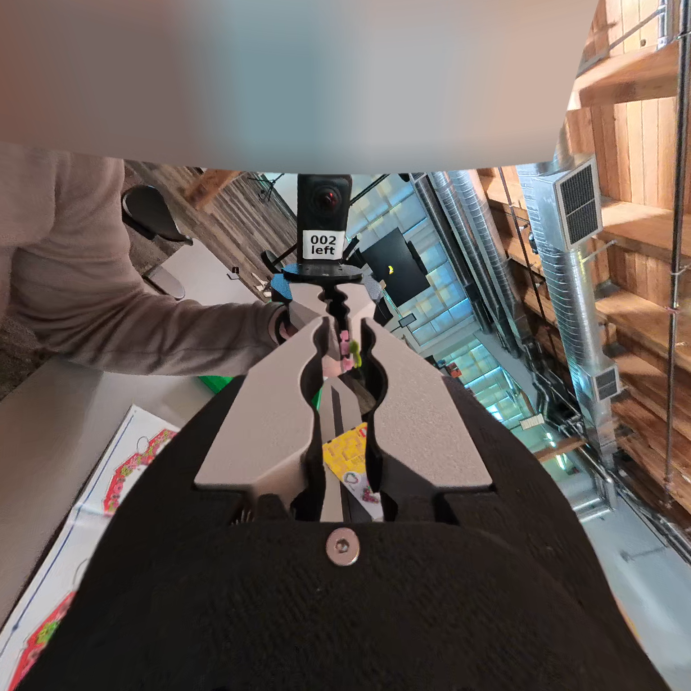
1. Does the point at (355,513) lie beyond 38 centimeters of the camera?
Yes
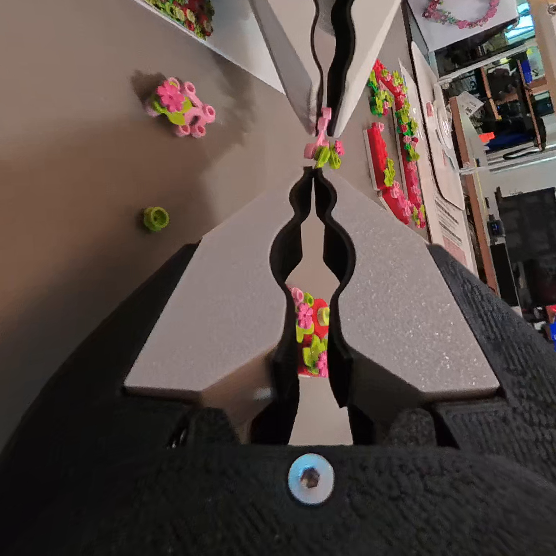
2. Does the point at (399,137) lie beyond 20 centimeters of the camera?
Yes
